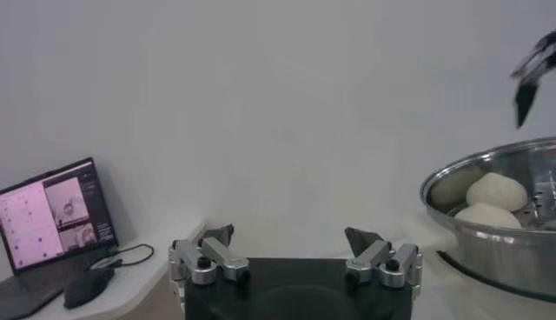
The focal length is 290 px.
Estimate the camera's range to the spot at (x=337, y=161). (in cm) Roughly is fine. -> Maybe 71 centimetres.
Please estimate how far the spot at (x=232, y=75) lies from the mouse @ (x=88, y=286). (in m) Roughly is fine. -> About 0.53 metres apart.
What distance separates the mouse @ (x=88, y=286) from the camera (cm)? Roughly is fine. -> It's 51 centimetres away.
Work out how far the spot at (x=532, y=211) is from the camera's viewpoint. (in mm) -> Its depth is about 425 millimetres.
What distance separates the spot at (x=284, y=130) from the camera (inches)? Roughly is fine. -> I'd say 28 inches.
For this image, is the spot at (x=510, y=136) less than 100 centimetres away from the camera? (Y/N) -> Y
